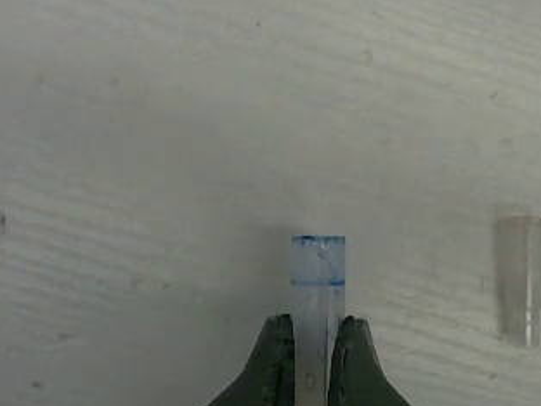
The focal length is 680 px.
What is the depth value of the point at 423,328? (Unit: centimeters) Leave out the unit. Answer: 17.0
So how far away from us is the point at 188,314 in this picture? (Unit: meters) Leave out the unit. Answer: 0.168
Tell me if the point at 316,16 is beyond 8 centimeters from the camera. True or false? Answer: true
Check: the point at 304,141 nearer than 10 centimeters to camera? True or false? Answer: false
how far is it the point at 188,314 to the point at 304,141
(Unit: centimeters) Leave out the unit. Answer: 5.1
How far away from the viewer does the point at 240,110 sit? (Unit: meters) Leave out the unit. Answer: 0.162
